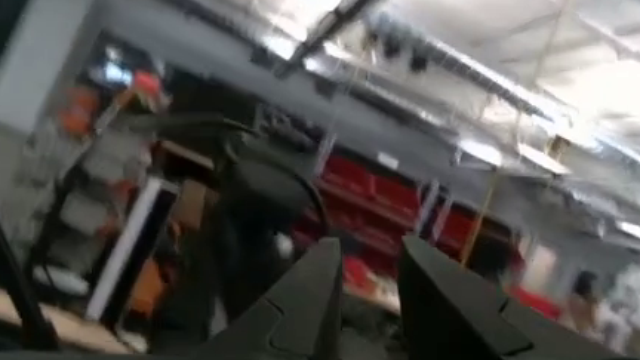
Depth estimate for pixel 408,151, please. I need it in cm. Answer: 498.3cm
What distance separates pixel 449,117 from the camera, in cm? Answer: 463.3cm
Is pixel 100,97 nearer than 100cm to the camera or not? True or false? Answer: false
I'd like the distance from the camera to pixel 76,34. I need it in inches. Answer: 172.0in
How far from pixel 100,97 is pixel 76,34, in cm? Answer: 246.6cm
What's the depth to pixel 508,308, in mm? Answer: 70mm
